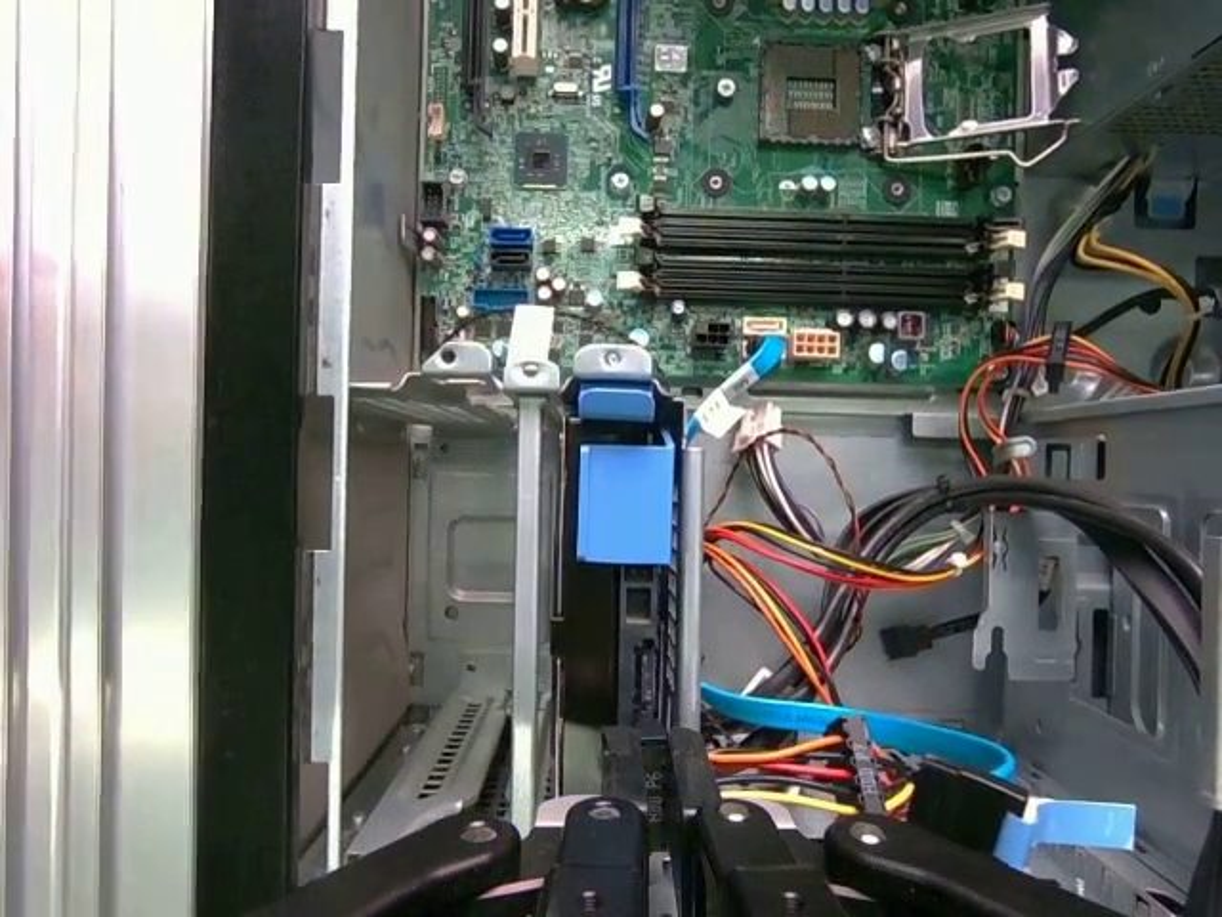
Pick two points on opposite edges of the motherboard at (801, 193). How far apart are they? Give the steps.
Actual span ≈ 24.2 cm
Edge pixels: (421, 193), (1012, 193)
Span in pixels = 1012 - 421 = 591 px
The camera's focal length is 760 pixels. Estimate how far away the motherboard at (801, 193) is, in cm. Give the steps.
Depth = focal length × actual span / span in pixels = 760 × 24.2 / 591 = 31.1 cm
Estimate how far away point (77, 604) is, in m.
0.32
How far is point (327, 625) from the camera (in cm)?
15.7
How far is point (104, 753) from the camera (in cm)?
32.3
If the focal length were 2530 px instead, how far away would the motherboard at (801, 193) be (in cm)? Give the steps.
Depth = focal length × actual span / span in pixels = 2530 × 24.2 / 591 = 103.6 cm
